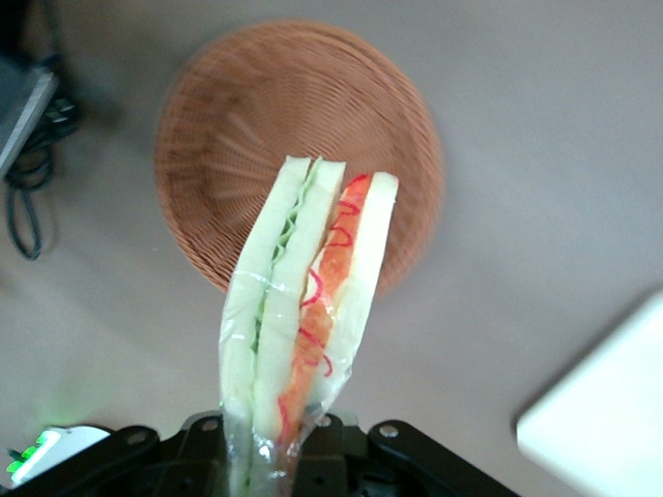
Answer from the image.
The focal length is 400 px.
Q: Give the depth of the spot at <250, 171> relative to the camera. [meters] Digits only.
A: 0.450
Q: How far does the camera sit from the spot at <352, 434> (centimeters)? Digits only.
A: 11.6
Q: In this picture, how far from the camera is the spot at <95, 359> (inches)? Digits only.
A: 23.2
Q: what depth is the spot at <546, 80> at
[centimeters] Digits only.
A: 38.6
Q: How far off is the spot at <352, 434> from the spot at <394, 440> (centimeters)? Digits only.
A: 1.6
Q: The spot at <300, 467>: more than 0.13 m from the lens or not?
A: no
